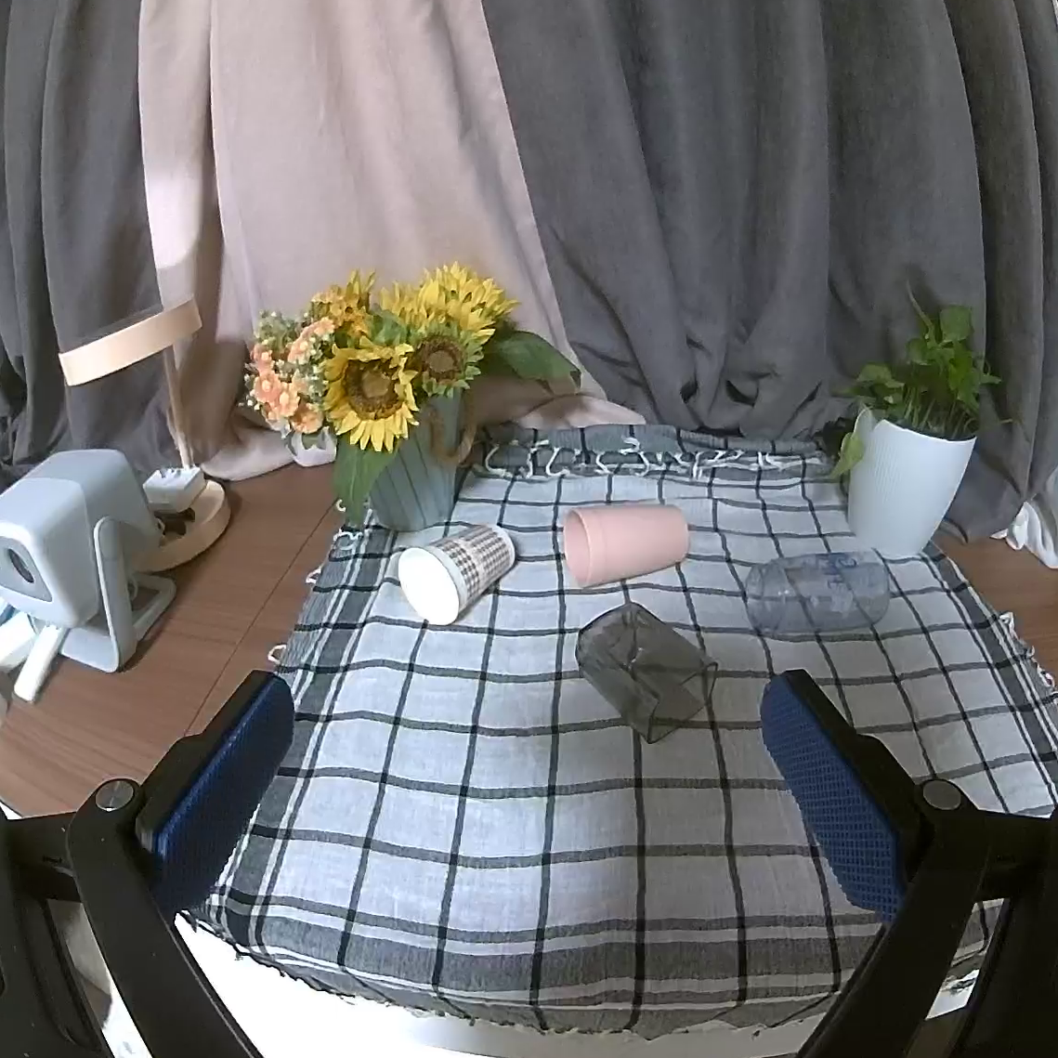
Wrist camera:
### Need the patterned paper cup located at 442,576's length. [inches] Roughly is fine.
Approximately 4 inches

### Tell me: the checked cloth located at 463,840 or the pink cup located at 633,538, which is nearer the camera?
The checked cloth

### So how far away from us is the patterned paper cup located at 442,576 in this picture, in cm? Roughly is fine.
Approximately 48 centimetres

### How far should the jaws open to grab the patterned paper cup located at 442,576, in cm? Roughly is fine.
Approximately 6 centimetres

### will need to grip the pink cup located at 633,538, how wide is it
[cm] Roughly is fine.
Approximately 7 centimetres

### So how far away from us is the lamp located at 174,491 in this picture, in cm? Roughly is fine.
Approximately 63 centimetres

